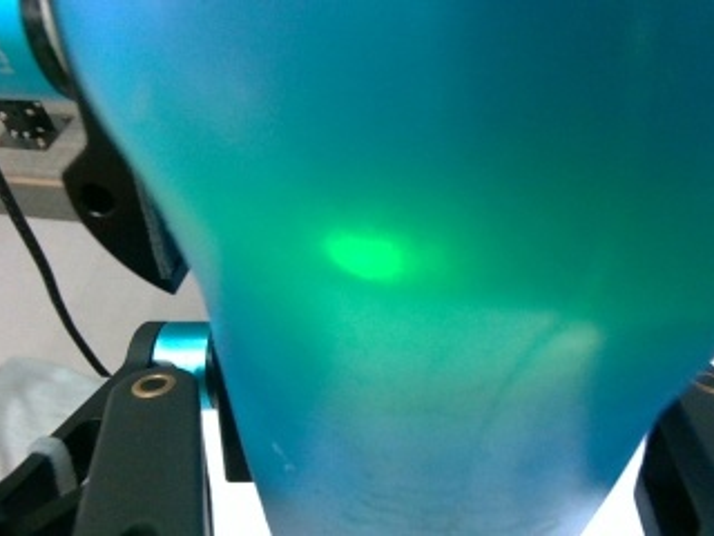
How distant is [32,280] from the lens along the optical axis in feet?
3.31

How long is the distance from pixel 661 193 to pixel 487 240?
1.4 cm

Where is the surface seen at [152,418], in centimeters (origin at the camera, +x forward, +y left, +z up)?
(6.5, 2.8, -2.0)

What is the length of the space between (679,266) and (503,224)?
16 mm

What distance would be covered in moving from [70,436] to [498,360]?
0.208 ft

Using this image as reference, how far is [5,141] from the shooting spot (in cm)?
130.2

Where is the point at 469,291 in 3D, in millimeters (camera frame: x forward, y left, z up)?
(46, -11, -2)

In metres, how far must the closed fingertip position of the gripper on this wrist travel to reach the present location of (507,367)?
0.06

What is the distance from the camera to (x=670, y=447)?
0.223 feet

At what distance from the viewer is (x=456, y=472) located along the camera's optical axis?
0.212ft

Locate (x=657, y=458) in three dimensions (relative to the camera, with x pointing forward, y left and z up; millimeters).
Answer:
(72, -44, -28)

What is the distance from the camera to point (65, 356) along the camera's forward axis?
89.2 centimetres

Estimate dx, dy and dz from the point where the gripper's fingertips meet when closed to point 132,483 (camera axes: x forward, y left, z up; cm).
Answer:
(-5.9, 3.2, -1.8)

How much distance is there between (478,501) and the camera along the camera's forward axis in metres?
0.07

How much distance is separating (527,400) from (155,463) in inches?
1.73

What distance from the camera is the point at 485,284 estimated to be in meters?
0.04

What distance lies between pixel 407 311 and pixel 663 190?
0.02 m

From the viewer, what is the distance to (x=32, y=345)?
0.91 metres

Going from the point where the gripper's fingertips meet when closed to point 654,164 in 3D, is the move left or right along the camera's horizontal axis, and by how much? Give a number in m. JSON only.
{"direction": "right", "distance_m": 0.017}

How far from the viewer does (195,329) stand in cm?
9.1
